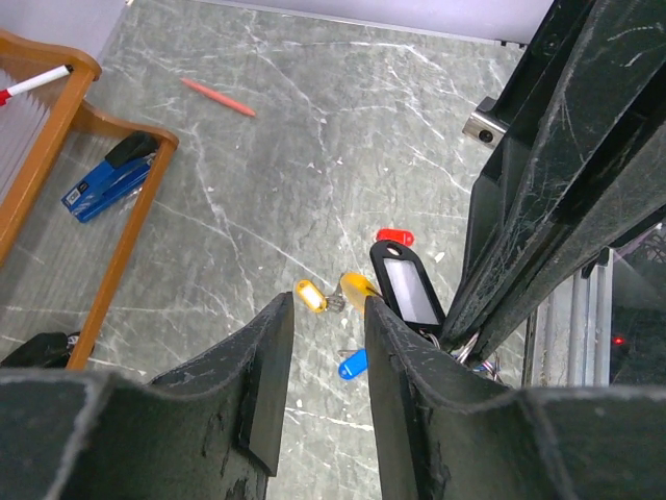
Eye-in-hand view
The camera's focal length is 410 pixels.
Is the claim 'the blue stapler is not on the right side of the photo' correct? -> yes
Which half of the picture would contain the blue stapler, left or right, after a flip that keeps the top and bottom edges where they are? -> right
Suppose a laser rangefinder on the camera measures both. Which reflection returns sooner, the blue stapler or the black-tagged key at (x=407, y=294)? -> the black-tagged key
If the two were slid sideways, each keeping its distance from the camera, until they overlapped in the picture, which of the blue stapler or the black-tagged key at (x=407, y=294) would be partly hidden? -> the blue stapler
